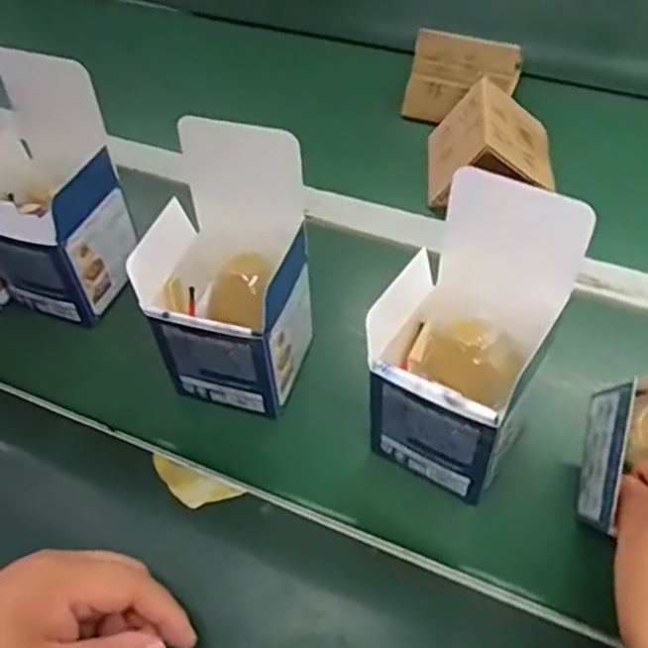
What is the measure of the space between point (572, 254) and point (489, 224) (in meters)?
0.046

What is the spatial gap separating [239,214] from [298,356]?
11.8cm

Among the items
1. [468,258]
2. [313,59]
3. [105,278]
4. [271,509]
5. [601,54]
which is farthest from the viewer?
[601,54]

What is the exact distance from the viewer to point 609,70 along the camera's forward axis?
0.996m

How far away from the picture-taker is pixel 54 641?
1.097 feet

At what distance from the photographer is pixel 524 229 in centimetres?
36.8

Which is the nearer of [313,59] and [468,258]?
[468,258]

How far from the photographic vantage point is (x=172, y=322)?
43.0cm

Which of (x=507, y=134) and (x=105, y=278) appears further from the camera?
(x=507, y=134)

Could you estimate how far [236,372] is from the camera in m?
0.459

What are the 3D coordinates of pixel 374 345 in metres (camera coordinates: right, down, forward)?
(0.029, 0.012, 0.399)

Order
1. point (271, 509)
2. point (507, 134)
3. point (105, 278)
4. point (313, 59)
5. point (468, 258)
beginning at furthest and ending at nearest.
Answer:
1. point (313, 59)
2. point (507, 134)
3. point (105, 278)
4. point (271, 509)
5. point (468, 258)

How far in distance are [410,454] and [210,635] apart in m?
0.162

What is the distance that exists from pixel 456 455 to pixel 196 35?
2.139ft

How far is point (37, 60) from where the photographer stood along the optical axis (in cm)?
46.7

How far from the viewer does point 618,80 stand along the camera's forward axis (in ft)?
3.269

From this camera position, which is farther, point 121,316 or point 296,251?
point 121,316

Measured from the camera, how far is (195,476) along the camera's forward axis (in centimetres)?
45.3

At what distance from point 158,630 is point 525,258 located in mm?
283

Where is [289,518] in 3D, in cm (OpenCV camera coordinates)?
(-2.2, 12.6, 44.3)

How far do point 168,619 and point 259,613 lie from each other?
6.2 centimetres

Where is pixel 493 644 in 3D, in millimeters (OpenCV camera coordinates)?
(96, 180, 386)

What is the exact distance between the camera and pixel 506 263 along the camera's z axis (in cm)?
38.8
